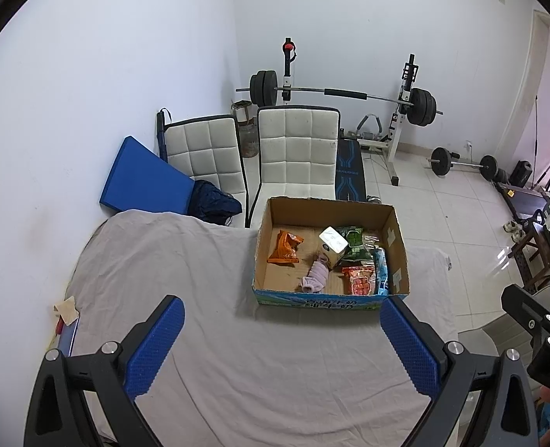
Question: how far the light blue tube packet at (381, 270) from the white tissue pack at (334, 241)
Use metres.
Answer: About 0.145 metres.

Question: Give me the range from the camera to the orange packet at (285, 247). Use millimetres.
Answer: About 566 millimetres.

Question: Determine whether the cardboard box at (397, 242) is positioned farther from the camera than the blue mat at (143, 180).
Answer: No.

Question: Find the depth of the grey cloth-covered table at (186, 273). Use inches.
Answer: About 22.8 inches.

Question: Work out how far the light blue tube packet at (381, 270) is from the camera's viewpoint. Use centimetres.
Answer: About 52.8 centimetres.

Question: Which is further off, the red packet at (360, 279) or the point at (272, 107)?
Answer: The point at (272, 107).

